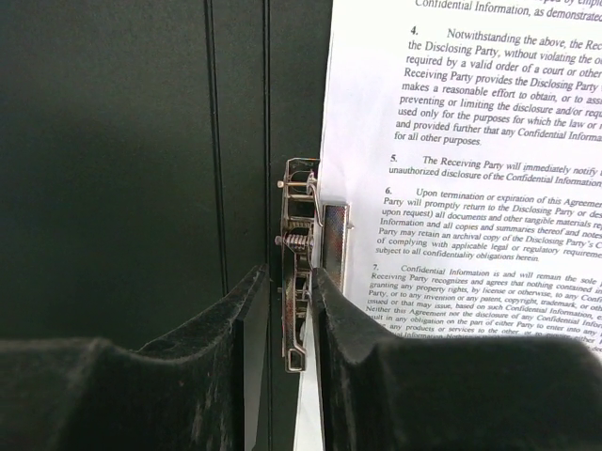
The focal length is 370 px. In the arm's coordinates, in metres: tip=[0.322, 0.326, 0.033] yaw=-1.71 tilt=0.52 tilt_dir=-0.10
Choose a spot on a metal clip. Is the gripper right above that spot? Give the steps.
Metal clip: pixel (302, 209)
Going straight down, the gripper lands at: (290, 267)
Error right in the image: about 0.006 m
Error up in the image: about 0.025 m
Image right, in the arm's axes = (cos(yaw), sin(yaw)) = (cos(-1.71), sin(-1.71)) = (-0.139, -0.990)
Image up, in the arm's axes = (-sin(yaw), cos(yaw)) = (0.990, -0.139)
Move = error right * image right + error up * image up = 0.006 * (-0.139, -0.990) + 0.025 * (0.990, -0.139) = (0.024, -0.009) m
Goal = tip + move = (0.322, 0.326) + (0.024, -0.009) = (0.346, 0.317) m
Distance to move = sqrt(0.024^2 + (-0.009)^2) = 0.026 m
Lined up (within 0.02 m)? 0.026 >= 0.02, so no
